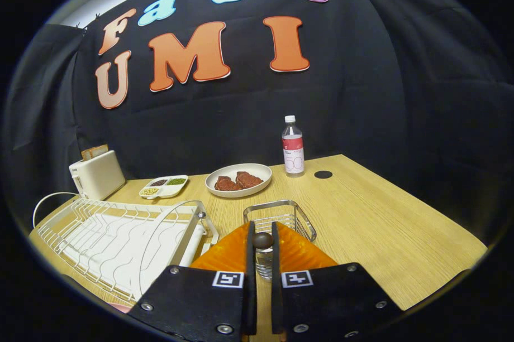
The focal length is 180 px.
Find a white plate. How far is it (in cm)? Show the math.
Location: (260, 171)
Edge pixels: (206, 186), (271, 175)
Span in pixels = sqrt((271 - 206)^2 + (186 - 175)^2) = 66 px
Physical span ≈ 18.2 cm
Distance = focal length * physical span / span in pixels = 180 * 18.2 / 66 = 49.6 cm
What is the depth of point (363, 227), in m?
0.241
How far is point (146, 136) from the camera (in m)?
0.647
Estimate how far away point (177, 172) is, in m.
0.681
